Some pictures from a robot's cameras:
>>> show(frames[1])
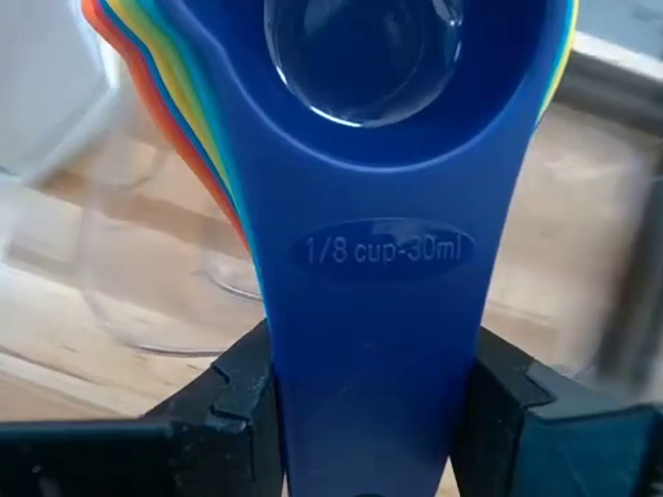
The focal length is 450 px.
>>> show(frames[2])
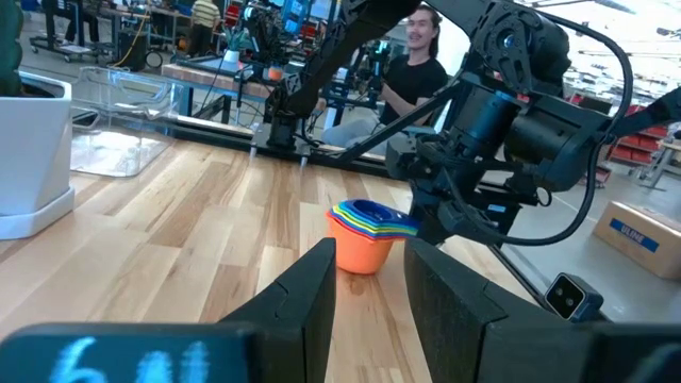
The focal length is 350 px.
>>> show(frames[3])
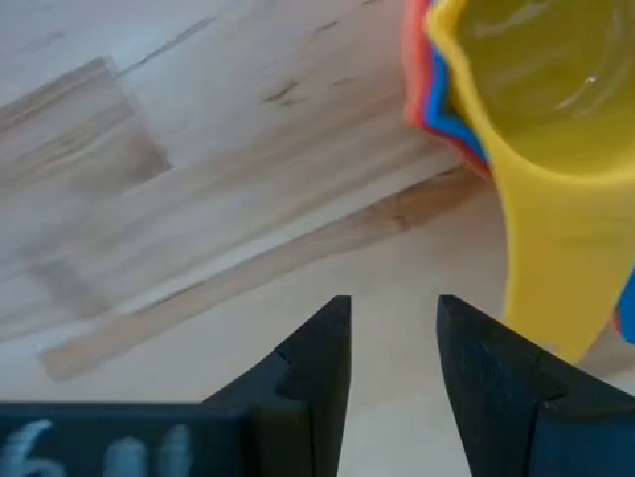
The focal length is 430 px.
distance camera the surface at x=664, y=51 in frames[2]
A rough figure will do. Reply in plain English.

That's 3.76 m.

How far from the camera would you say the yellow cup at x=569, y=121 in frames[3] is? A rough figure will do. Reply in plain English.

About 0.13 m from the camera.

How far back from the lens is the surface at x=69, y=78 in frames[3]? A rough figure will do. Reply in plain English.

0.16 m from the camera.

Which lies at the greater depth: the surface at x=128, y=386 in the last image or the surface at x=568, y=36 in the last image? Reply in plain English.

I think the surface at x=128, y=386 in the last image.

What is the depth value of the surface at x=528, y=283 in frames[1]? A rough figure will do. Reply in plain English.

0.25 m, roughly.

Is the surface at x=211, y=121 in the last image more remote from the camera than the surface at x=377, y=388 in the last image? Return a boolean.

False

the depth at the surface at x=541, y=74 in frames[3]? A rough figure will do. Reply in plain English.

Somewhere near 0.14 m.

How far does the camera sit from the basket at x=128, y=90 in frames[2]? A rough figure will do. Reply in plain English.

Maybe 0.67 m.

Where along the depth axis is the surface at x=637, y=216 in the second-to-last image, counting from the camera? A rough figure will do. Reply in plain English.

Around 3.10 m.

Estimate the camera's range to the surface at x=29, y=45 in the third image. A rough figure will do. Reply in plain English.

About 0.16 m from the camera.

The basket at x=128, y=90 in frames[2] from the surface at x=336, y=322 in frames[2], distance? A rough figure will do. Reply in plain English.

The distance is about 0.62 m.

